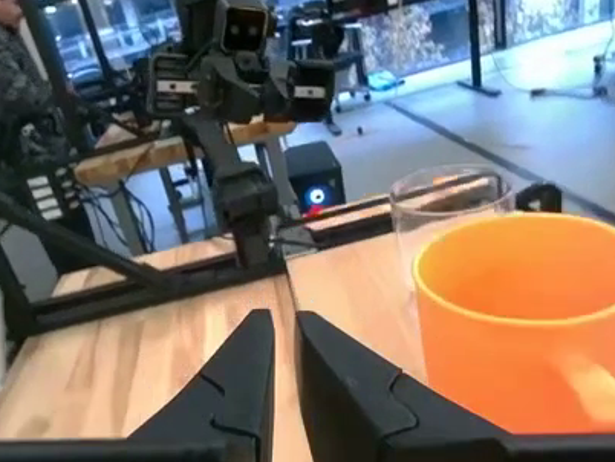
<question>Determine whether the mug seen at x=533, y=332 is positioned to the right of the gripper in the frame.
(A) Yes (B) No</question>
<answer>(A)</answer>
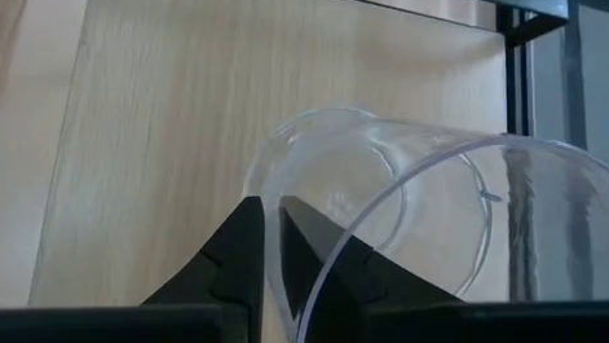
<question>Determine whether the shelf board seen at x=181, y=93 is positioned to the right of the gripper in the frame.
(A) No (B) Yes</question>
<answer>(A)</answer>
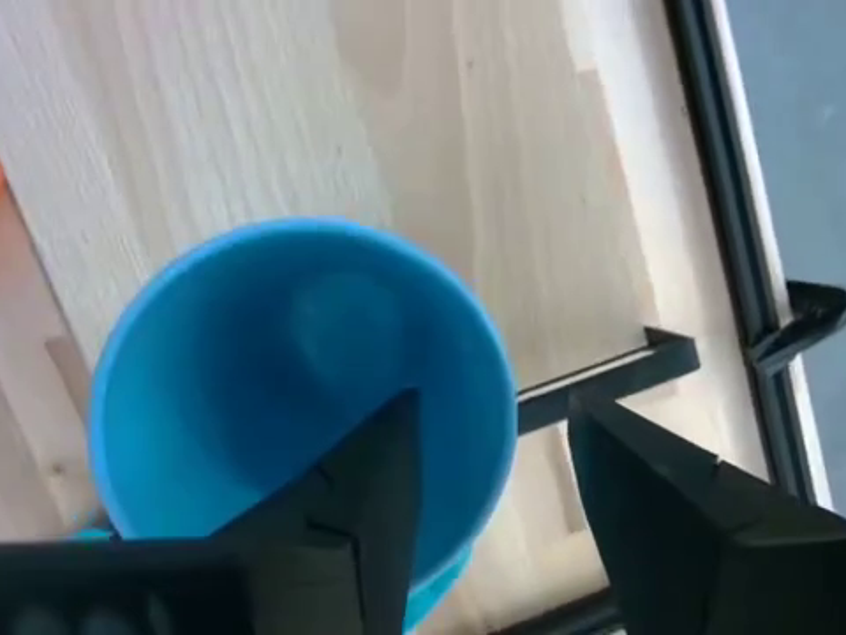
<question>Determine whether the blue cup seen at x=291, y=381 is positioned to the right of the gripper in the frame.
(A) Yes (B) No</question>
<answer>(B)</answer>
